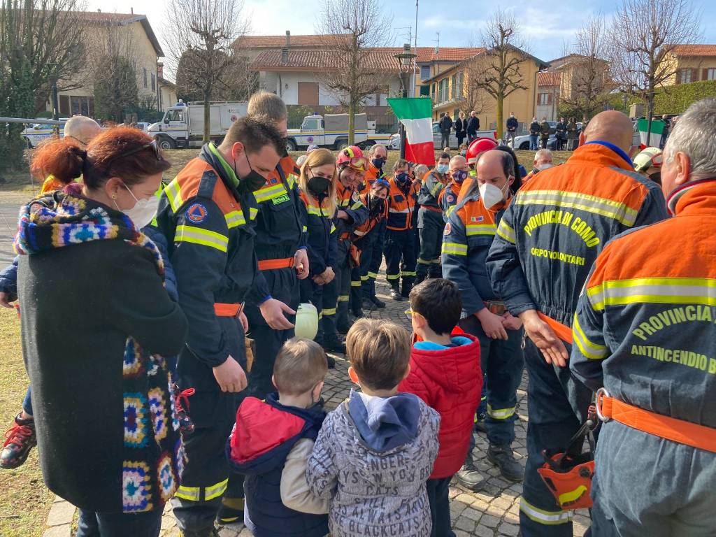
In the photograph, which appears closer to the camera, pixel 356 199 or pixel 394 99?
pixel 356 199

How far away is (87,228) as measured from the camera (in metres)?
1.76

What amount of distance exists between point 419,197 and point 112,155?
21.9ft

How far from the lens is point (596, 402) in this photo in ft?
6.47

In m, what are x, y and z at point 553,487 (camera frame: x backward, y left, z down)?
(-2.50, -0.87, 0.98)

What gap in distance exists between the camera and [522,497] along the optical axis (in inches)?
110

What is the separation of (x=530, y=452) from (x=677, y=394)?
1.23 meters

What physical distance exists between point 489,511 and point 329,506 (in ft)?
5.02

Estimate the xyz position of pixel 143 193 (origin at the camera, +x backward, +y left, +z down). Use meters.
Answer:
(-2.01, 0.77, -0.27)

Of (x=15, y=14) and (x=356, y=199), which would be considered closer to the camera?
(x=356, y=199)

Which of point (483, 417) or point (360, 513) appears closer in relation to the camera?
point (360, 513)

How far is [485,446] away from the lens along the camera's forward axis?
4.20 m

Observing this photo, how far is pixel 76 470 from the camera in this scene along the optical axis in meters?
1.90

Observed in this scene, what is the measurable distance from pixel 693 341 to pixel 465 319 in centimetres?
215

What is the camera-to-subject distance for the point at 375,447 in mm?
2051

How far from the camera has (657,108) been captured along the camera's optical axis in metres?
31.6

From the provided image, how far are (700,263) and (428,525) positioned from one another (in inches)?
56.6

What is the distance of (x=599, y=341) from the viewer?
6.54ft

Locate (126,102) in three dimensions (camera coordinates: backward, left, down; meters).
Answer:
(-36.41, 15.06, -10.82)

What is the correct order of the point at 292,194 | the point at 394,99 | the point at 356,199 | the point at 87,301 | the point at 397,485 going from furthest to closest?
the point at 394,99
the point at 356,199
the point at 292,194
the point at 397,485
the point at 87,301

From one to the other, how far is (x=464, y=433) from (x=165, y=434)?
4.87 feet

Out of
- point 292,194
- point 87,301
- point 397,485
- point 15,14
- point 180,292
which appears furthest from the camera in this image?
point 15,14

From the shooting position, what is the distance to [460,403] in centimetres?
278
